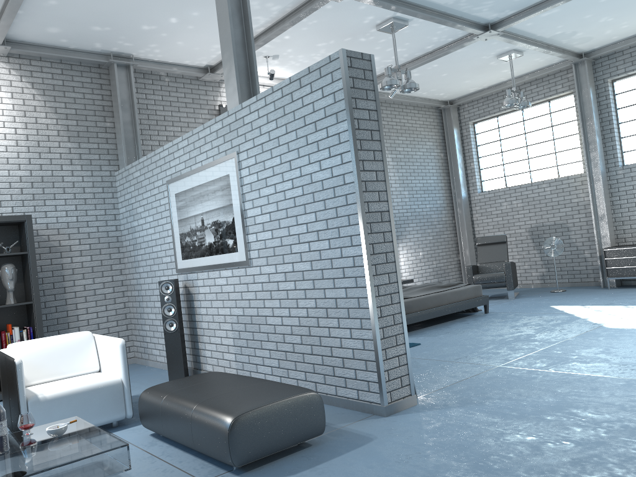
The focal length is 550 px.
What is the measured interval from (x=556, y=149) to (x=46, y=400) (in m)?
9.49

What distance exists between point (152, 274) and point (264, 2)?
3.37 meters

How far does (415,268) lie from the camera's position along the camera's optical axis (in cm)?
1076

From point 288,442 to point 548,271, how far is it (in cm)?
857

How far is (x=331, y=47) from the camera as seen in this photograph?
7.76m

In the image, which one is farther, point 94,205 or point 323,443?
point 94,205

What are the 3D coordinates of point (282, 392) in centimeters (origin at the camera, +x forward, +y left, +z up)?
(325, 21, -91)

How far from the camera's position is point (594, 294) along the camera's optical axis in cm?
868

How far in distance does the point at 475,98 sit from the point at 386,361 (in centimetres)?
868

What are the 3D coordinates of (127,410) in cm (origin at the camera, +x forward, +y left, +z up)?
(417, 144, -130)

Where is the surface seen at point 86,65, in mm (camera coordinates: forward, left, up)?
(7126, 2993, 2238)

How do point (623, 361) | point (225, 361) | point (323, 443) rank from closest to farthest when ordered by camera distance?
point (323, 443), point (623, 361), point (225, 361)

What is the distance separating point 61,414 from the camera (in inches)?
153

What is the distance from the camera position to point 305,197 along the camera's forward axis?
4175mm

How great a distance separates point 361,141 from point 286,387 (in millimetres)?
1697

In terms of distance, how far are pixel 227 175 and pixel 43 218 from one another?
2987 mm

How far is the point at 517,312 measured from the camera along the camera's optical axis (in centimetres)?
766

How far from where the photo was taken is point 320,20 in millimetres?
6830

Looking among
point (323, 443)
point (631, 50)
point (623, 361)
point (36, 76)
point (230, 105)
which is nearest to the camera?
point (323, 443)

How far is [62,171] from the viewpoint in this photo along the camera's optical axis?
6815 mm

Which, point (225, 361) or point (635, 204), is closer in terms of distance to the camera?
point (225, 361)

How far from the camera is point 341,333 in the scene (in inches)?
156

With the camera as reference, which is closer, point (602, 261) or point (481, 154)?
point (602, 261)
